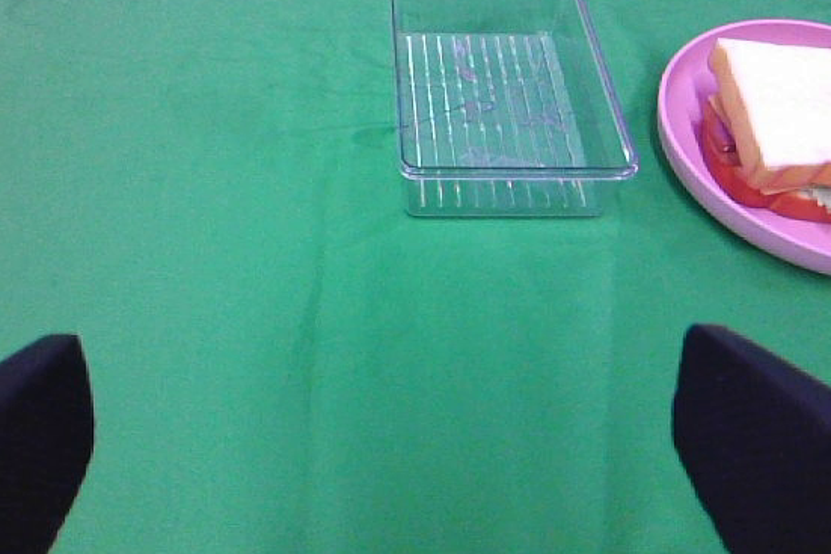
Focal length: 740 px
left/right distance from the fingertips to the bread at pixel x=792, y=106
Maybe 9.9 in to the right.
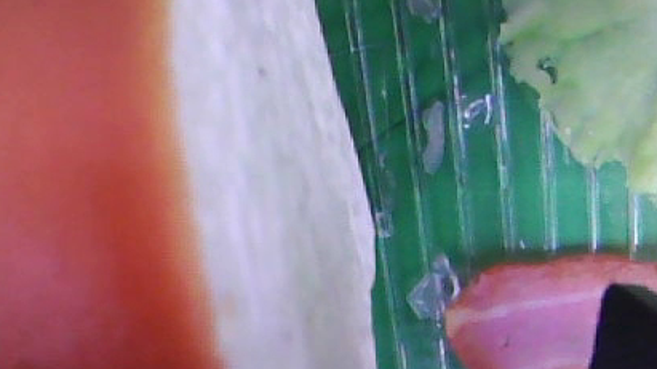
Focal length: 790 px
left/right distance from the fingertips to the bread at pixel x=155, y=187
Maybe 0.4 in to the left.
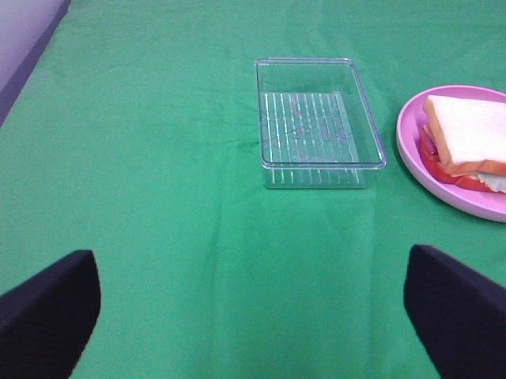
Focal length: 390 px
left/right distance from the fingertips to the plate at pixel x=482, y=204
Maybe 9.5 in to the right.
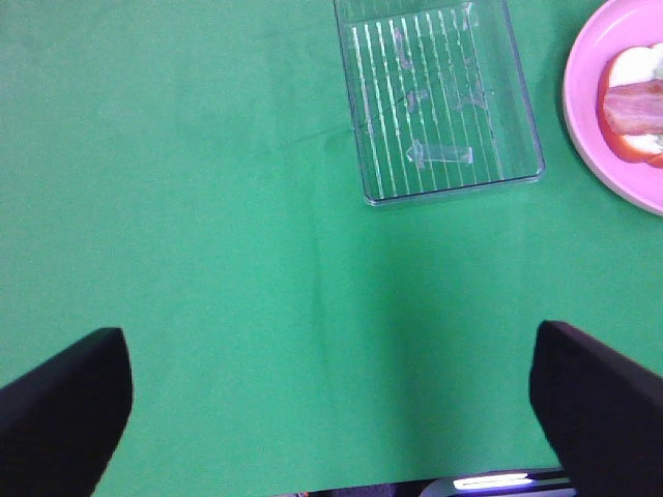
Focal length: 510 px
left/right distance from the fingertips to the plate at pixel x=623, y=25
Maybe 9.8 in to the right.
